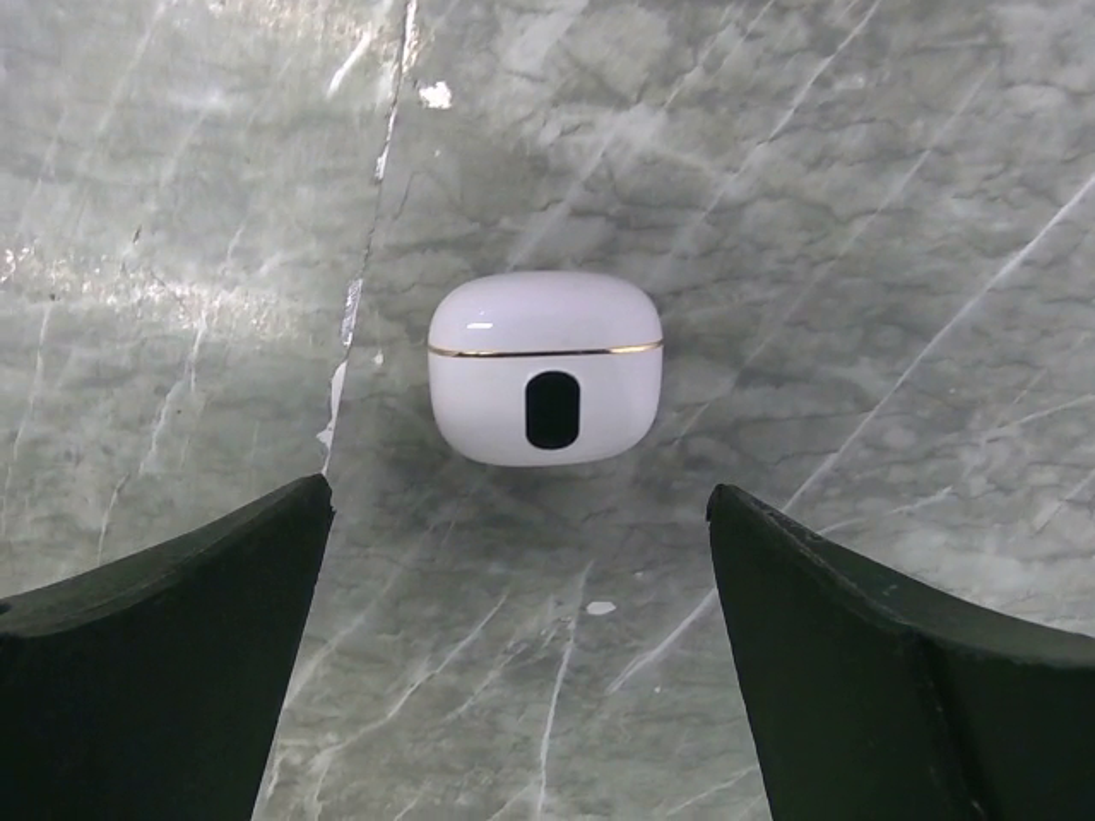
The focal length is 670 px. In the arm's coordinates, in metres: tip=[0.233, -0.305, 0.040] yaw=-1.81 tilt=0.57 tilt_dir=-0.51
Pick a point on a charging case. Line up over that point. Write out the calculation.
Charging case: at (544, 358)
Going straight down, the gripper lands at: (514, 479)
Error right in the picture ≈ 0.006 m
Error up in the picture ≈ 0.030 m
Picture right, in the arm's axes = (cos(yaw), sin(yaw)) = (cos(-1.81), sin(-1.81)) = (-0.237, -0.972)
Picture up, in the arm's axes = (-sin(yaw), cos(yaw)) = (0.972, -0.237)
Move = error right × picture right + error up × picture up = 0.006 × (-0.237, -0.972) + 0.030 × (0.972, -0.237) = (0.028, -0.013) m
Goal = tip + move = (0.233, -0.305) + (0.028, -0.013) = (0.261, -0.318) m
Length of the move = √(0.028² + (-0.013)²) = 0.031 m
Lined up before the move (within 0.02 m)? 0.031 ≥ 0.02, so no
